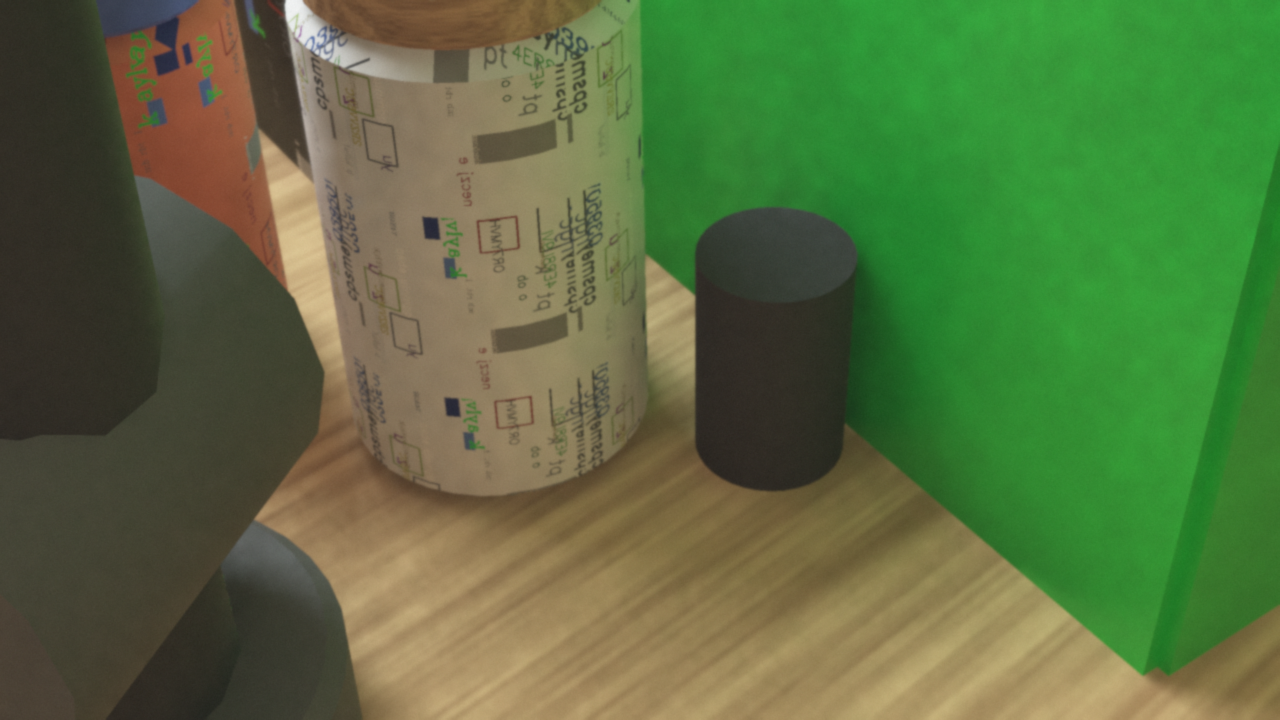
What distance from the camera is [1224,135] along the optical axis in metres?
0.322

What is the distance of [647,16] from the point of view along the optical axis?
19.04 inches

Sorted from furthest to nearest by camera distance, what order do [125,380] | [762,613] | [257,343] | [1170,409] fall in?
[762,613] > [1170,409] > [257,343] > [125,380]

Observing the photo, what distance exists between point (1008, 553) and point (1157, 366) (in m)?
0.088

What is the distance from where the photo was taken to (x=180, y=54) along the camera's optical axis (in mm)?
416

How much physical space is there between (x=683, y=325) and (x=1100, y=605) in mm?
156

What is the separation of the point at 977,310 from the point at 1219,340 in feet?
0.240

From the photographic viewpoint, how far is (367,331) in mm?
428

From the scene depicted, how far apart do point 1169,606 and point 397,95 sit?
209 millimetres

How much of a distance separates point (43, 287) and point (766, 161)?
0.749 feet

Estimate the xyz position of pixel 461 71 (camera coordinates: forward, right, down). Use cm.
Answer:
(37.1, -3.8, -6.2)

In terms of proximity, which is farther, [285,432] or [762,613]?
[762,613]

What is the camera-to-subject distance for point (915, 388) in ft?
1.447

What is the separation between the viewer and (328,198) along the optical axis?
0.411m

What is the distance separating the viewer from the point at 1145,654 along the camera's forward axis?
402 millimetres

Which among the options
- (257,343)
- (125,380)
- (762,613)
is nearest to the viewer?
(125,380)

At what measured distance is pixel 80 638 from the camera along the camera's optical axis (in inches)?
11.43

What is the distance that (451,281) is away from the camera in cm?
40.5

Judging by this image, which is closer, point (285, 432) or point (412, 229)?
point (285, 432)

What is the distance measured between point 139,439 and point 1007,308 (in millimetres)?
198

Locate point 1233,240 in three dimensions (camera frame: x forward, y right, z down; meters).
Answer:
(0.330, 0.114, -0.023)

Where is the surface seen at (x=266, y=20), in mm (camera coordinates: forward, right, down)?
(549, -119, -108)

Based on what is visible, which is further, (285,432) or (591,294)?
(591,294)
